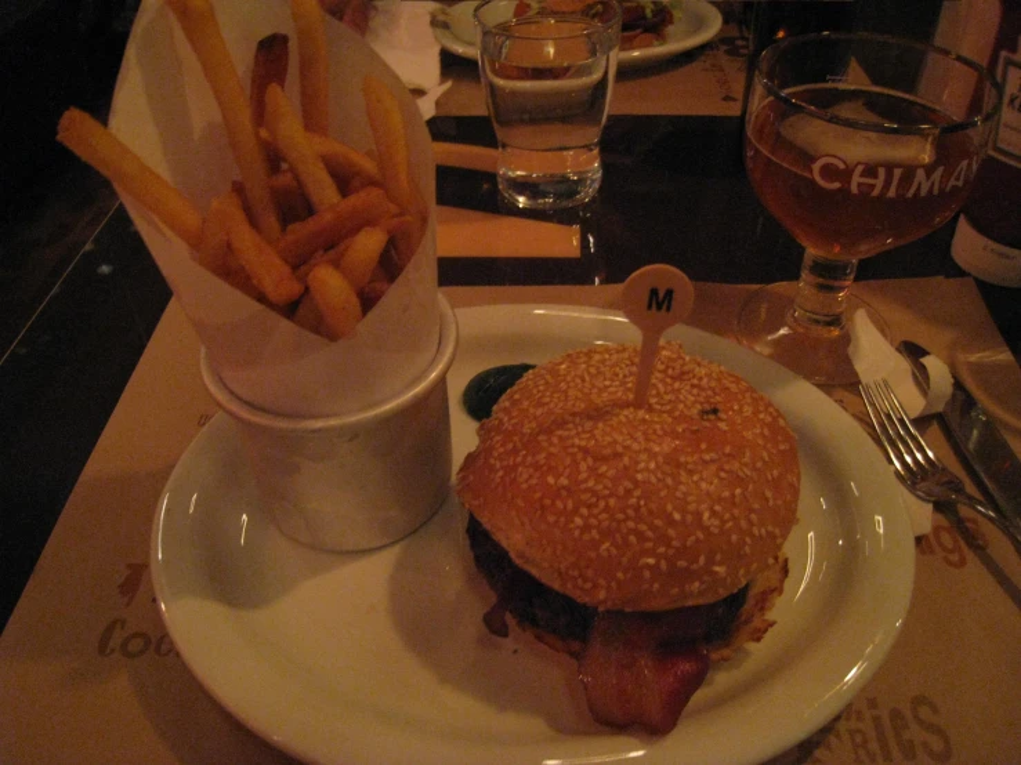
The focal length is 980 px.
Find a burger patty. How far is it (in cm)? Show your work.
Pixel: (578, 613)
Edge pixels: (478, 569), (730, 633)
Size in pixels = √((730 - 478)² + (633 - 569)²) = 260 px
True size ≈ 8.6 cm
Distance = focal length · true size / size in pixels = 980 · 8.6 / 260 = 32.4 cm
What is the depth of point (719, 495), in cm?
31.5
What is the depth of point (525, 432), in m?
0.339
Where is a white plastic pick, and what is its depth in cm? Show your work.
Pixel: (655, 314)
Edge pixels: (637, 406), (663, 264)
Size in pixels = √((663 - 637)² + (406 - 264)²) = 144 px
True size ≈ 4.6 cm
Distance = focal length · true size / size in pixels = 980 · 4.6 / 144 = 31.3 cm
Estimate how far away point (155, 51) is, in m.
0.311
